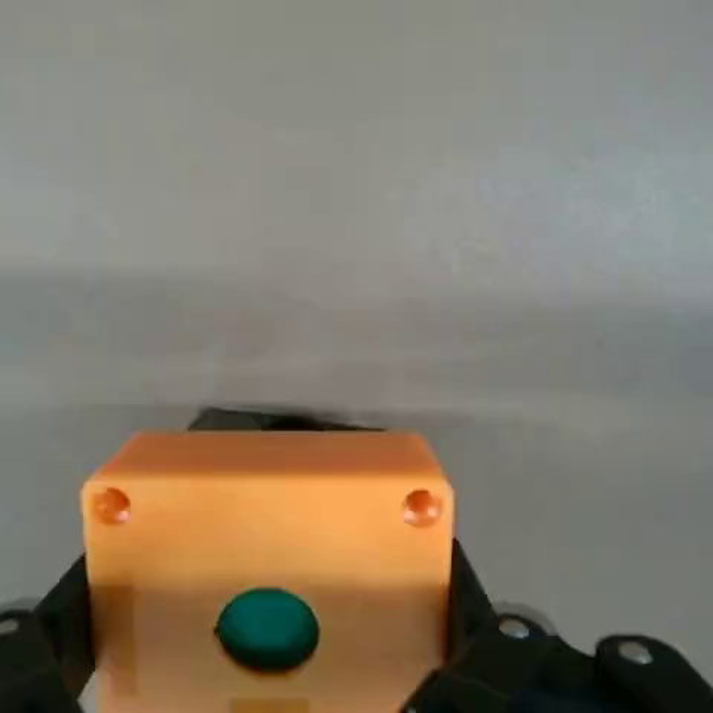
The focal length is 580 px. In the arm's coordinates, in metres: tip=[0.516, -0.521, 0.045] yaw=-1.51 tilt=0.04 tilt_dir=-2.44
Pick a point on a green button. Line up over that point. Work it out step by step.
Green button: pixel (266, 624)
Going straight down, the gripper lands at: (281, 551)
Gap right in the image ≈ -0.001 m
Gap up in the image ≈ 0.002 m
Image right, in the arm's axes = (cos(yaw), sin(yaw)) = (cos(-1.51), sin(-1.51)) = (0.061, -0.998)
Image up, in the arm's axes = (-sin(yaw), cos(yaw)) = (0.998, 0.061)
Move = gap right * image right + gap up * image up = -0.001 * (0.061, -0.998) + 0.002 * (0.998, 0.061) = (0.002, 0.001) m
New position = tip + move = (0.516, -0.521) + (0.002, 0.001) = (0.518, -0.520) m
Distance to move = sqrt(0.002^2 + 0.001^2) = 0.002 m
Lined up already (within 0.02 m)? 0.002 < 0.02, so yes
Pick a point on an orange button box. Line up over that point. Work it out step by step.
Orange button box: pixel (266, 535)
Going straight down, the gripper lands at: (281, 551)
Gap right in the image ≈ -0.001 m
Gap up in the image ≈ 0.022 m
Image right, in the arm's axes = (cos(yaw), sin(yaw)) = (cos(-1.51), sin(-1.51)) = (0.061, -0.998)
Image up, in the arm's axes = (-sin(yaw), cos(yaw)) = (0.998, 0.061)
Move = gap right * image right + gap up * image up = -0.001 * (0.061, -0.998) + 0.022 * (0.998, 0.061) = (0.022, 0.002) m
New position = tip + move = (0.516, -0.521) + (0.022, 0.002) = (0.538, -0.519) m
Distance to move = sqrt(0.022^2 + 0.002^2) = 0.022 m
Lined up already (within 0.02 m)? 0.022 >= 0.02, so no
